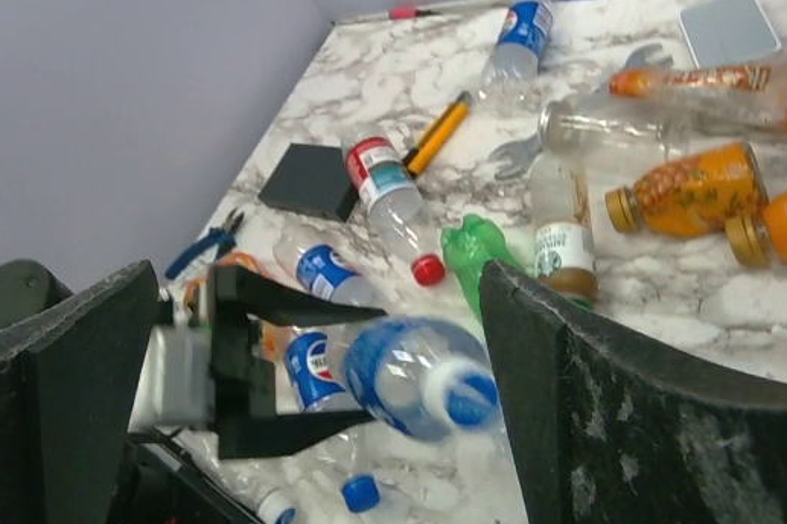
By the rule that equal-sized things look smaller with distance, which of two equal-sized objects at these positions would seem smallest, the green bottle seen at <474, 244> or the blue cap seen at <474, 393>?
the green bottle
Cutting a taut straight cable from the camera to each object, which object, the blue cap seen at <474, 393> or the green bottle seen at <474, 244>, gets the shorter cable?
the blue cap
